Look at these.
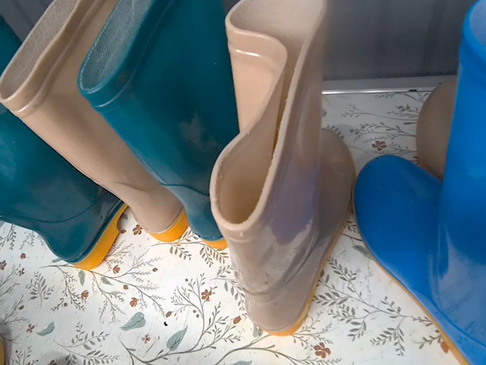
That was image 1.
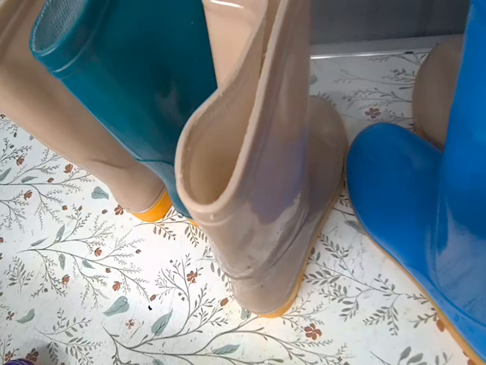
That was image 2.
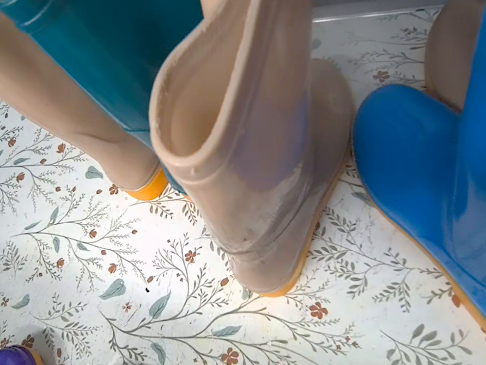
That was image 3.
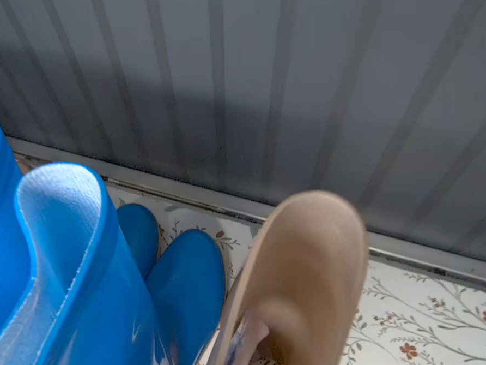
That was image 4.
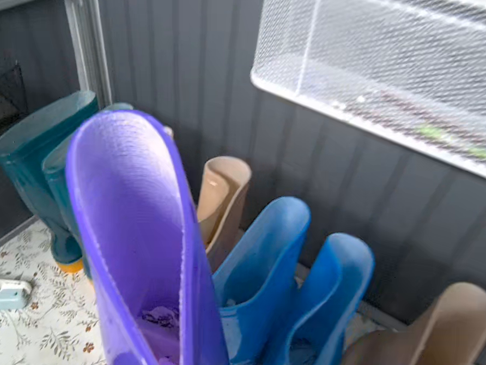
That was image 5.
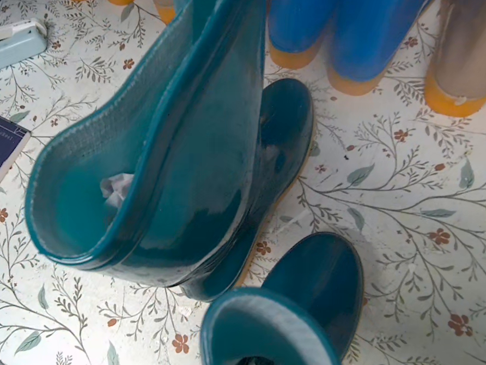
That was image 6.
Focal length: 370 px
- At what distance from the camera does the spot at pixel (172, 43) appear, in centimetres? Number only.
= 14.4
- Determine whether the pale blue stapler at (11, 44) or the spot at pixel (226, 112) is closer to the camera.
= spot at pixel (226, 112)
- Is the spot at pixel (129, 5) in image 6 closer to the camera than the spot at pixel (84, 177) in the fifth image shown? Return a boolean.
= false
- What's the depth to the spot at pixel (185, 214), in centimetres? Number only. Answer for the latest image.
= 16.6
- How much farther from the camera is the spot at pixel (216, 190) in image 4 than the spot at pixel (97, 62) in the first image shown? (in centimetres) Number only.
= 25.8
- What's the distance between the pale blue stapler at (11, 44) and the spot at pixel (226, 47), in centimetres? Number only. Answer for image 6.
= 49.2
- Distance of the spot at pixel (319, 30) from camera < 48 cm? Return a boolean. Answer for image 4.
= true
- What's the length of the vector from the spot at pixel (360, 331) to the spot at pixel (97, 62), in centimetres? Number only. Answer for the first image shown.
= 33.1
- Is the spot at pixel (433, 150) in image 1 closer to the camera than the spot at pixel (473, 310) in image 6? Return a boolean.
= false
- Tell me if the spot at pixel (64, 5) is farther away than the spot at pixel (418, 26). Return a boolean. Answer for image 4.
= true
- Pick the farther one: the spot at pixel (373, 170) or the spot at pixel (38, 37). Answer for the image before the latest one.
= spot at pixel (38, 37)
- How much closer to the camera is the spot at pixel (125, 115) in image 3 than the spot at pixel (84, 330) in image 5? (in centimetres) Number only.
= 28.2
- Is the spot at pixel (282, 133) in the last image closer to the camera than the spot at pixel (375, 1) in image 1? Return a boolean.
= true
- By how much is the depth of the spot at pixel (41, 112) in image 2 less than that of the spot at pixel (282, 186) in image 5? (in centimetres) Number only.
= 38.8
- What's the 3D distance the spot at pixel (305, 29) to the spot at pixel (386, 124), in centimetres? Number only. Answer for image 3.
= 18.4
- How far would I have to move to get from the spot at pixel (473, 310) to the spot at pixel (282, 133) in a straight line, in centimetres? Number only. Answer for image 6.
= 22.5
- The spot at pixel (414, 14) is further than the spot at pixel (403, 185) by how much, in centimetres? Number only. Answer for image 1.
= 10.7
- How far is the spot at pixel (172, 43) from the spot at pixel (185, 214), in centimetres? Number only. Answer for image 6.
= 6.6
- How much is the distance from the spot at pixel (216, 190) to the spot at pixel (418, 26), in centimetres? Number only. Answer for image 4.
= 29.3
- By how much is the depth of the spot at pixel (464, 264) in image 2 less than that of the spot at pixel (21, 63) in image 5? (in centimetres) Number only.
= 38.4
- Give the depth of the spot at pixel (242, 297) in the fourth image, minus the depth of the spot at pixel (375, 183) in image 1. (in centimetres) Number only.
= -28.2
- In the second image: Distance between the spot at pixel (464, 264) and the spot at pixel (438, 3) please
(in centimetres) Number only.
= 35.1
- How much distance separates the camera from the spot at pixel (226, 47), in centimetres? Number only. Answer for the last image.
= 15.3
